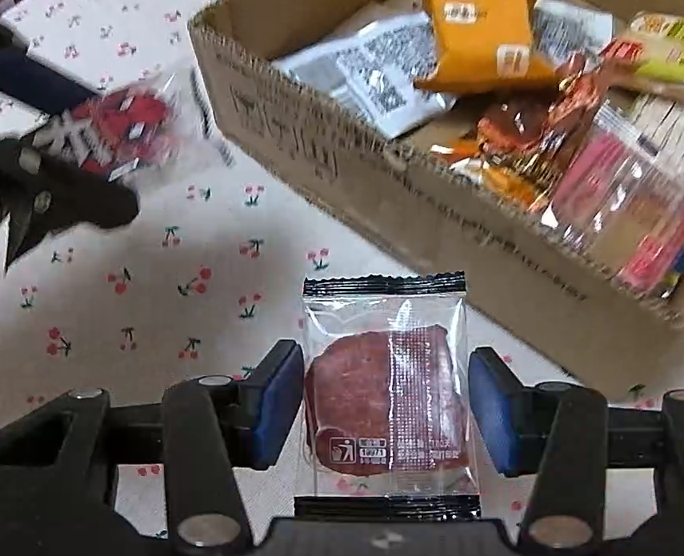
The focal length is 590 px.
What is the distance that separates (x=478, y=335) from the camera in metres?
0.26

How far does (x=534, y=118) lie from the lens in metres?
0.27

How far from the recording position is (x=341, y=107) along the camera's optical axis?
220 mm

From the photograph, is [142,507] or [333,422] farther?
[142,507]

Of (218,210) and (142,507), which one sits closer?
(142,507)

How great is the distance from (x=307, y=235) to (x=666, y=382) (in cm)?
18.2

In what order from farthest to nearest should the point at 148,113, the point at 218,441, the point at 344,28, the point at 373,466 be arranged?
the point at 344,28 > the point at 148,113 > the point at 373,466 > the point at 218,441

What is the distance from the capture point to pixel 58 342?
0.27m

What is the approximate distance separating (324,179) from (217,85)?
0.239 ft

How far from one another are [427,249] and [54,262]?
193 mm

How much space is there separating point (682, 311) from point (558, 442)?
0.427ft

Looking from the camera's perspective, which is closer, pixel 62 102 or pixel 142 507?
pixel 62 102

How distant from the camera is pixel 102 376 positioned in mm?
257

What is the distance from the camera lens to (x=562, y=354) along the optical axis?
0.23m

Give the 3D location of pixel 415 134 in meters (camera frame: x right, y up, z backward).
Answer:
(0.037, 0.073, -0.296)

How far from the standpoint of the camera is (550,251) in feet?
0.62

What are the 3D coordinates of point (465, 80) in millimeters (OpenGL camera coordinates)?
(58, 93, -267)

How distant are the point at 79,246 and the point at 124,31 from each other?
0.593 feet

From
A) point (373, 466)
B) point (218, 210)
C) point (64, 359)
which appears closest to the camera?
point (373, 466)

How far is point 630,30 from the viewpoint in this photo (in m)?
0.30

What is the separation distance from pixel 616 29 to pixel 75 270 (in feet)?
1.19

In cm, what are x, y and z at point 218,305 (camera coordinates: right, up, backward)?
(-5.7, -1.3, -27.2)

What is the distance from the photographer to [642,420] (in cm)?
8.8
